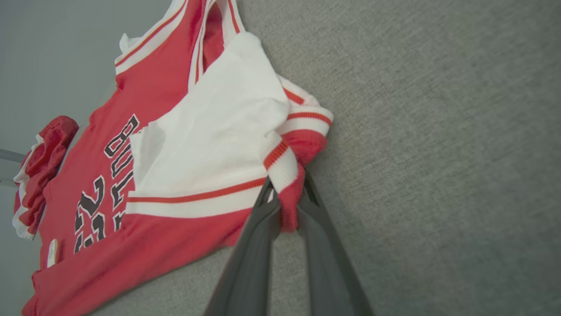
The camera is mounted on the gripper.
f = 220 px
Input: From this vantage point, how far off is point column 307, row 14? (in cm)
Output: Measured from the camera, point column 307, row 14 is 13.5 cm away.
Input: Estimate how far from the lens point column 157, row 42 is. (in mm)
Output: Seen from the camera, point column 157, row 42 lies at a depth of 214 mm.
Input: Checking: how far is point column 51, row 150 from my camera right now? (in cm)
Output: From the viewpoint of this photo, point column 51, row 150 is 41.5 cm away.
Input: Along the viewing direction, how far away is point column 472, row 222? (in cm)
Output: Seen from the camera, point column 472, row 222 lies at a depth of 7.8 cm.
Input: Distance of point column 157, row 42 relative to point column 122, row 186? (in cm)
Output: Point column 122, row 186 and point column 157, row 42 are 14.5 cm apart.
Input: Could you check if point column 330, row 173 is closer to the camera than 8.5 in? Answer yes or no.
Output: Yes.
